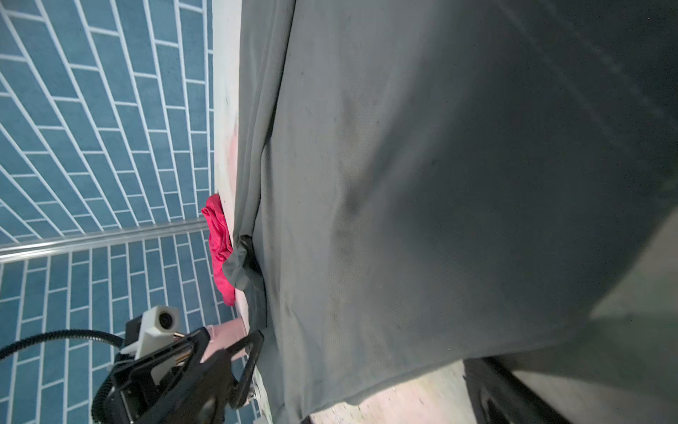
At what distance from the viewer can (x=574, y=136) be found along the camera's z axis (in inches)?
2.39

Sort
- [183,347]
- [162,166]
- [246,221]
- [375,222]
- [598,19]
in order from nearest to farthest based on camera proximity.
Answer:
[598,19] → [375,222] → [183,347] → [246,221] → [162,166]

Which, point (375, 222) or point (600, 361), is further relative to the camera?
point (375, 222)

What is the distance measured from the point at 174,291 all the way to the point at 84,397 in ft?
0.87

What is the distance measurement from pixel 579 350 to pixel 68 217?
3.150ft

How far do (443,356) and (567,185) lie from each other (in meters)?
0.08

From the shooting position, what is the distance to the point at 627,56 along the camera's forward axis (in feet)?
0.17

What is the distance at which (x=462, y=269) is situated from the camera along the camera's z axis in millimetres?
91

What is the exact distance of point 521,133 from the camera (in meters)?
0.07

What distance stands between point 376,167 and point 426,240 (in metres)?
0.04

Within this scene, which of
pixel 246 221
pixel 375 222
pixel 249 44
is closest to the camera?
pixel 375 222

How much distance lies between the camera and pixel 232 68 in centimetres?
35.0

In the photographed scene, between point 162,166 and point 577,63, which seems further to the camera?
point 162,166

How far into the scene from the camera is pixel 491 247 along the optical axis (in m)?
0.08

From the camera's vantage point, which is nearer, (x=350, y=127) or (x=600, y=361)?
(x=600, y=361)

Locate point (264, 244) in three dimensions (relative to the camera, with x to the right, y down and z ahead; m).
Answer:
(-0.095, 0.040, 0.308)

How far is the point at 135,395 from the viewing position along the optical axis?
191 millimetres

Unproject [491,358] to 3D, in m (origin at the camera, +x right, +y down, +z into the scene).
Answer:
(0.056, 0.050, 0.085)

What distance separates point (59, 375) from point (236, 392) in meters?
0.65

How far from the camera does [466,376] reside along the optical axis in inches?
3.48

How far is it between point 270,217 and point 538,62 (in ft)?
0.79

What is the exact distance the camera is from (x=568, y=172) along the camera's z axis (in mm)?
62

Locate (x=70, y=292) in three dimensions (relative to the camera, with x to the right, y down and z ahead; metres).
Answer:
(-0.714, 0.201, 0.652)
